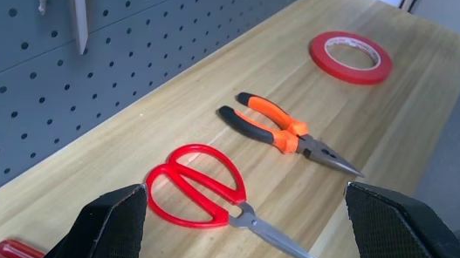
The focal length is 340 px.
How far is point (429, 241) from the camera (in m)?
0.067
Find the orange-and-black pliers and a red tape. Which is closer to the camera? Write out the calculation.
Orange-and-black pliers: pixel (294, 138), depth ≈ 35.3 cm
Red tape: pixel (375, 74), depth ≈ 45.9 cm
Compare the depths: 35.3 < 45.9
Answer: orange-and-black pliers
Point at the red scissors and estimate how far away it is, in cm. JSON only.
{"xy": [174, 170], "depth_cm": 32.0}
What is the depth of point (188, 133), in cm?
36.7
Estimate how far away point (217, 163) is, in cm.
34.5
